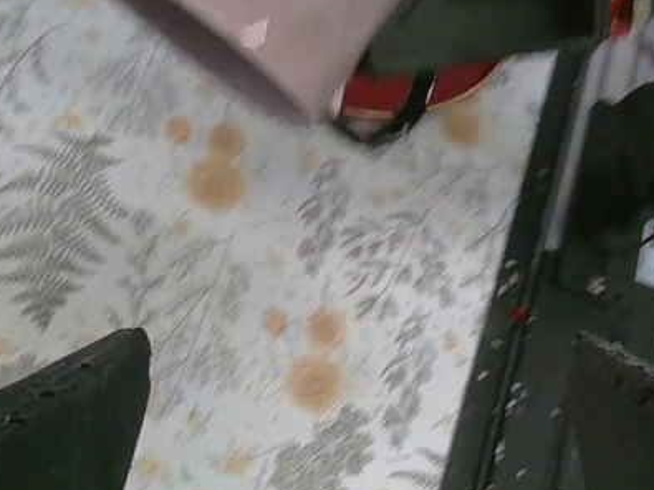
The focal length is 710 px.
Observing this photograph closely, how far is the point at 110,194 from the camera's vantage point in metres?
0.54

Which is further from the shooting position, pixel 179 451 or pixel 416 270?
pixel 416 270

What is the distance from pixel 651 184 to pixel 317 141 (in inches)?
10.31

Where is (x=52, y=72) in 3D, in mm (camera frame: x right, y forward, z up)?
(-216, 573, 136)

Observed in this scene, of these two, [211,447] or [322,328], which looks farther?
[322,328]

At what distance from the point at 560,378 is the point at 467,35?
0.39m

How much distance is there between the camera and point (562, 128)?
0.64 m

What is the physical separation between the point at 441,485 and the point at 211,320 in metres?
0.20

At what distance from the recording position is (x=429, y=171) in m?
0.60

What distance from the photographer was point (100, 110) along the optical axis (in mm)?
568

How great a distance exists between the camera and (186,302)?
0.52 metres

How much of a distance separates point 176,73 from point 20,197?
0.519 feet

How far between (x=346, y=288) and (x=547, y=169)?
217 mm

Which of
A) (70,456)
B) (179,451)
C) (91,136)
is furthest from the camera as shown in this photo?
(91,136)

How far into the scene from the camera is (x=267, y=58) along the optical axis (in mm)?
161

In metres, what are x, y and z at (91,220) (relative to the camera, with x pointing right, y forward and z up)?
(-0.172, 0.533, 0.017)

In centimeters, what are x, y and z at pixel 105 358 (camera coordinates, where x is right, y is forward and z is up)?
(-3.9, 12.6, -2.0)

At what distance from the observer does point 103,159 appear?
0.55 m

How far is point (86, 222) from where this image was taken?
53.2 centimetres

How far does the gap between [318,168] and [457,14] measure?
36.0 centimetres

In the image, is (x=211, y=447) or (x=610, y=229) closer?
(x=211, y=447)

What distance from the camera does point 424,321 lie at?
1.802 ft

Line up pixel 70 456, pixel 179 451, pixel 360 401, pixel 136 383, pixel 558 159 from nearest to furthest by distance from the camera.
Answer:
1. pixel 70 456
2. pixel 136 383
3. pixel 179 451
4. pixel 360 401
5. pixel 558 159
